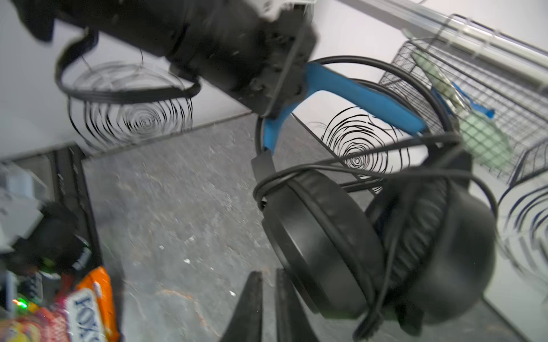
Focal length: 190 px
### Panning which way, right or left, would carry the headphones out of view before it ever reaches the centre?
left

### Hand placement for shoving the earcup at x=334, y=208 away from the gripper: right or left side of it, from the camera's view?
left

